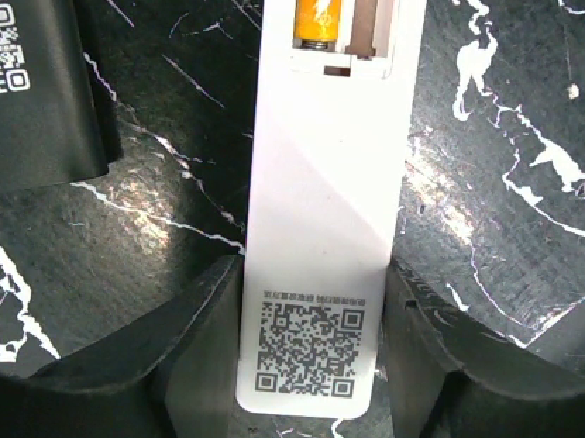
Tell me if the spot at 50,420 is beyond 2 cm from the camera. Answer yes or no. yes
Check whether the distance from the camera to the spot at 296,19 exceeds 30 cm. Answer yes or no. no
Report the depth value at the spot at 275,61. roughly 12.0 cm
